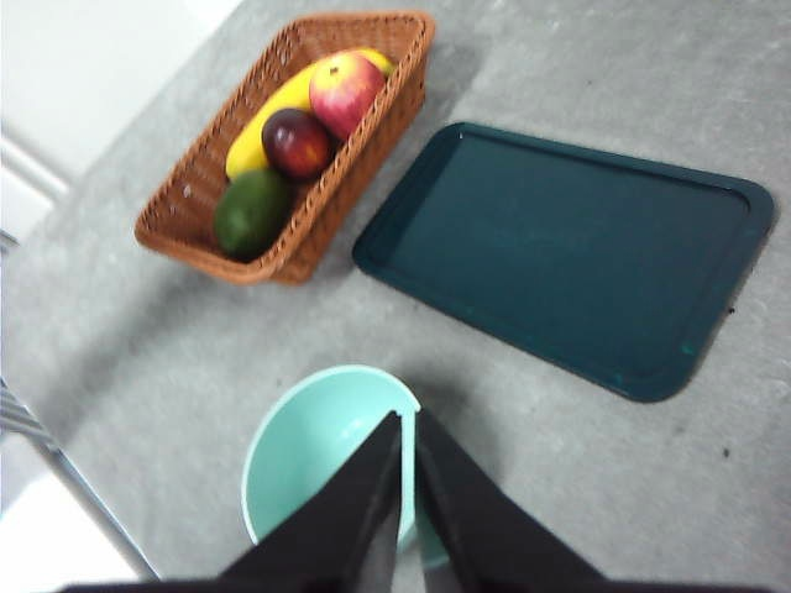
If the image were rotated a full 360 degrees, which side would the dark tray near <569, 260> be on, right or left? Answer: right
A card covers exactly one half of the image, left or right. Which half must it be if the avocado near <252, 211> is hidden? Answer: left
